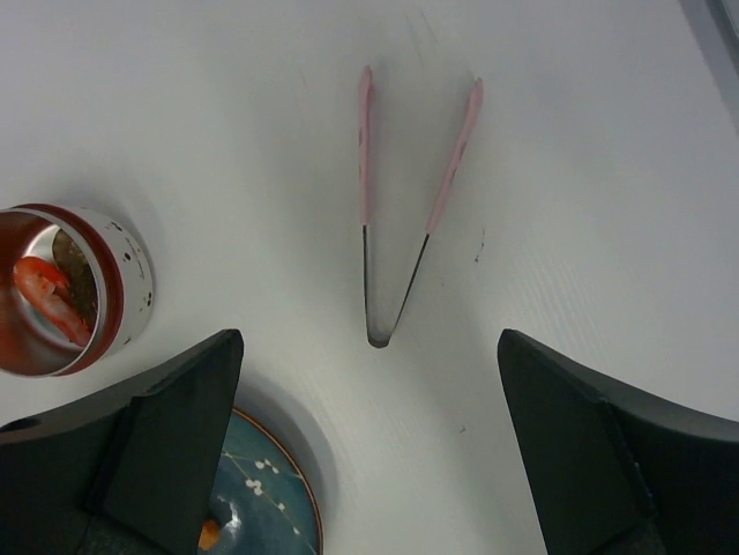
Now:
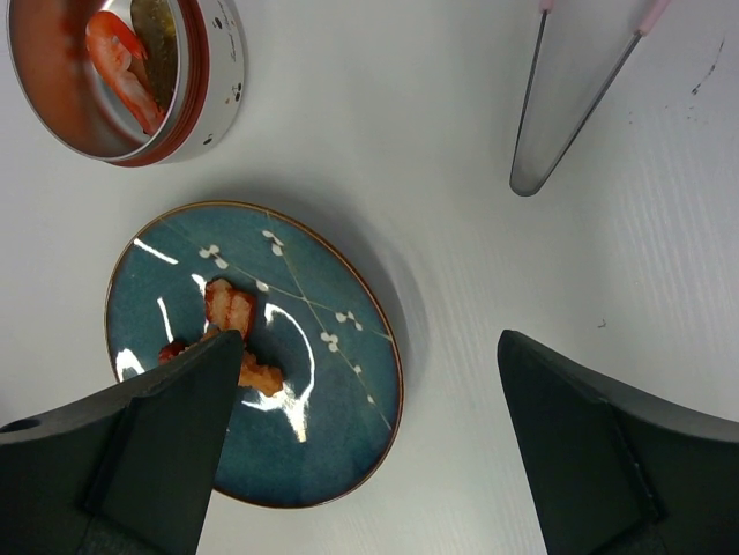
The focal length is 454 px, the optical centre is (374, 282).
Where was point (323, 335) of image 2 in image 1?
[248, 482]
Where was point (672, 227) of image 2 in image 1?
[489, 350]
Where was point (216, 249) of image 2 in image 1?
hidden
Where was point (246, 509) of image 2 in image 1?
out of view
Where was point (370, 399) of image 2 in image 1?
[295, 531]
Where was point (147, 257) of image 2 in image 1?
hidden
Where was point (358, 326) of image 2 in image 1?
[275, 470]
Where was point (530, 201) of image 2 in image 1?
[385, 352]
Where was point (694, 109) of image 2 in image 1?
[479, 271]
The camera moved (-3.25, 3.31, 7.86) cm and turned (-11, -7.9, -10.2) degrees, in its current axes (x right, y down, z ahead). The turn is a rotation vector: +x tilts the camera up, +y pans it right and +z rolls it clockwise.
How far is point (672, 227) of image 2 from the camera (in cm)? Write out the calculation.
In image 1: (489, 350)
Lens distortion: small
With the camera's turn undone = (489, 350) rotated by (11, 7.9, 10.2) degrees = (549, 289)
Disparity in x = 549 - 672 = -123 px
Pixels from centre = 549 - 374 = 175 px
Depth = (focal length * move right - pixels from centre * move ahead) / disparity = (454 * (-3.25) - 175 * 7.86) / (-123) = (-1475.5 - 1375.5) / (-123) = -2851 / (-123) = 23.2 cm
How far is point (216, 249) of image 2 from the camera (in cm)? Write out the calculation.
In image 1: hidden, so can't triangulate
Estimated depth ≈ 28.7 cm
